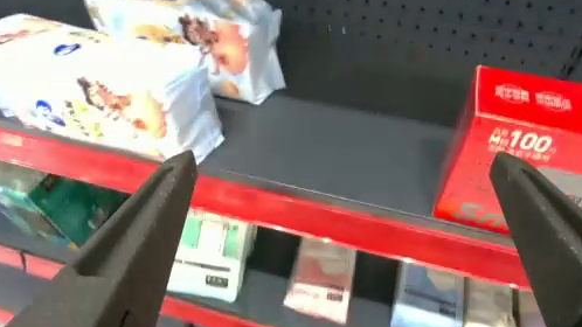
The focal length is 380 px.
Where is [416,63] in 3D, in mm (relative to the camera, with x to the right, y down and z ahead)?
(171, -135, 523)

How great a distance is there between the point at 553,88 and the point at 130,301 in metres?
0.31

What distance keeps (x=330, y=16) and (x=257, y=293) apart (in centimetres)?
49.9

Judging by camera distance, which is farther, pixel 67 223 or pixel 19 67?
pixel 67 223

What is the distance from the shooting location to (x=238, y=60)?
1.349 feet

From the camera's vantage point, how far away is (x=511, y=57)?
516 millimetres

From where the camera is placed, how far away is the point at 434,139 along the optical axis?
0.42 metres

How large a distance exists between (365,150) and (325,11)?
0.26m

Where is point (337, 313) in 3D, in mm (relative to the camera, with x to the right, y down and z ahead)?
(81, 264, 670)

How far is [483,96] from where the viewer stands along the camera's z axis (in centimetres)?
26.8

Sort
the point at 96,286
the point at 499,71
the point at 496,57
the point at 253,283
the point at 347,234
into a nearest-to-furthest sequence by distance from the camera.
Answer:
the point at 96,286 → the point at 499,71 → the point at 347,234 → the point at 496,57 → the point at 253,283

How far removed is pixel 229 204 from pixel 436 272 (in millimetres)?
479

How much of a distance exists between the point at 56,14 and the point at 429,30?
1.956ft

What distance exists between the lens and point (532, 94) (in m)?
0.27

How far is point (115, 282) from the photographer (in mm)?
78

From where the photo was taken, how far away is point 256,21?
1.316 feet

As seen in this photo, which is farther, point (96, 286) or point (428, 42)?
point (428, 42)

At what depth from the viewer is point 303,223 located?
0.37m

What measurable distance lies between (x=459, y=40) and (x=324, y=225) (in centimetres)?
34.5

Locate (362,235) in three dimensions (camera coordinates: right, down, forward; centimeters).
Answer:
(6.6, 6.6, 35.1)

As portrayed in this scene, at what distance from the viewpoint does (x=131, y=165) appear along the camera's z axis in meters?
0.41

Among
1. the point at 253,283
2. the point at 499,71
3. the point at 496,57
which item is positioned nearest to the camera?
the point at 499,71
